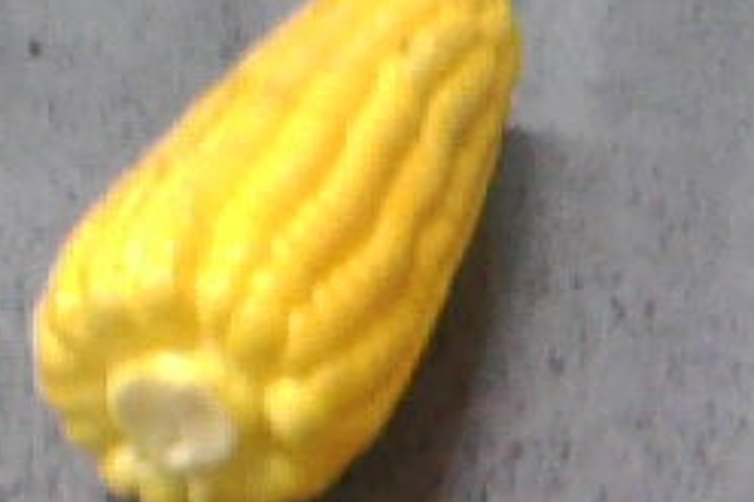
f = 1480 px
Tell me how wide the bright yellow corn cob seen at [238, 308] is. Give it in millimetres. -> Just about 52 mm.
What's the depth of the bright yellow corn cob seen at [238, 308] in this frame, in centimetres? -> 19.3 cm.
